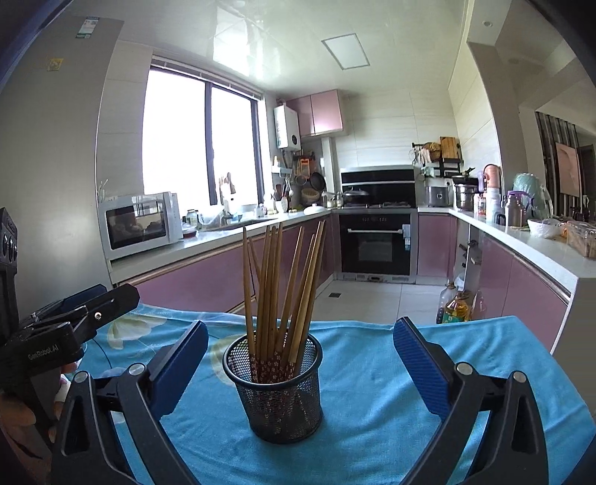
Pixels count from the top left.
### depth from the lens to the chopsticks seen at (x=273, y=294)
22.7 cm

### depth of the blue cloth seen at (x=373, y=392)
22.7 cm

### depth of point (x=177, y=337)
36.4 cm

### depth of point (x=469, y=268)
125.0 cm

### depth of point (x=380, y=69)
160.7 cm

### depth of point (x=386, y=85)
193.9 cm

